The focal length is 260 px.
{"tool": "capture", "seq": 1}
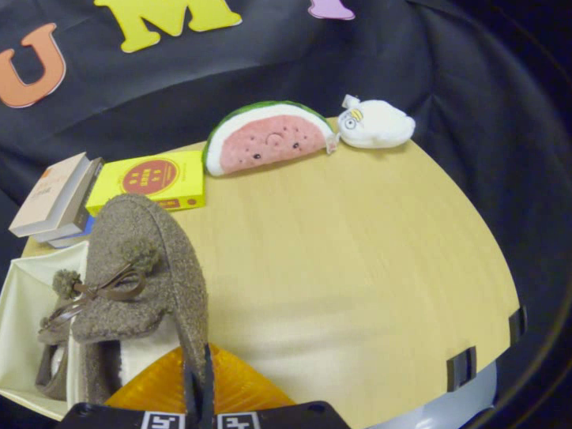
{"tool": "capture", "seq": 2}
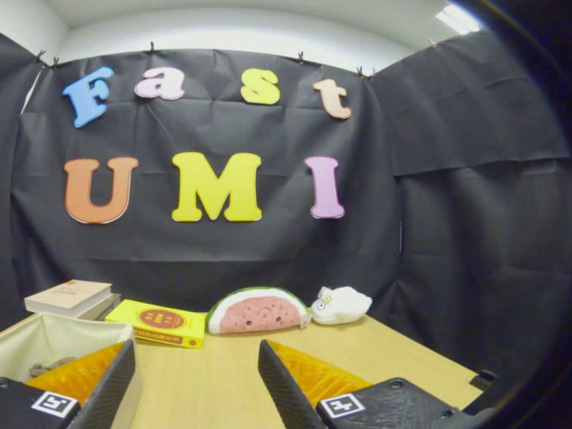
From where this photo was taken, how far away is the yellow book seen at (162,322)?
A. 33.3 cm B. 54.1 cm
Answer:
B. 54.1 cm
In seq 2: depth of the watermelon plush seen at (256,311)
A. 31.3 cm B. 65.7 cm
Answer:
B. 65.7 cm
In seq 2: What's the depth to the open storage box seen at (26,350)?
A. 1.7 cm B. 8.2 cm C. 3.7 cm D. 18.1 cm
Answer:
D. 18.1 cm
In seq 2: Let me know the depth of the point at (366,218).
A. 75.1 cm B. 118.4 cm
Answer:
B. 118.4 cm
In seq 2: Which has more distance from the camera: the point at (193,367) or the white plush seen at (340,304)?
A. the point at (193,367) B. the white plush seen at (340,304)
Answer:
B. the white plush seen at (340,304)
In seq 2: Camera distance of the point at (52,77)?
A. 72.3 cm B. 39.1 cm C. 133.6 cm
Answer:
A. 72.3 cm
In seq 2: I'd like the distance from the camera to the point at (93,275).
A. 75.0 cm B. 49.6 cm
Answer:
A. 75.0 cm
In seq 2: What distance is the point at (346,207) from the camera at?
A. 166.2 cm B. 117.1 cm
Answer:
B. 117.1 cm
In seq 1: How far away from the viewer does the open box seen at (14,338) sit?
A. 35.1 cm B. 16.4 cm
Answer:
B. 16.4 cm
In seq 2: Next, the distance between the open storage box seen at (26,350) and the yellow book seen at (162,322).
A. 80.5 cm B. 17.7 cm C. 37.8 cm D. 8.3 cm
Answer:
C. 37.8 cm
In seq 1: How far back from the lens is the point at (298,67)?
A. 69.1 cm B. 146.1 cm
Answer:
A. 69.1 cm
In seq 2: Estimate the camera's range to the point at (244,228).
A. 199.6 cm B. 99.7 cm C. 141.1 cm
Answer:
B. 99.7 cm
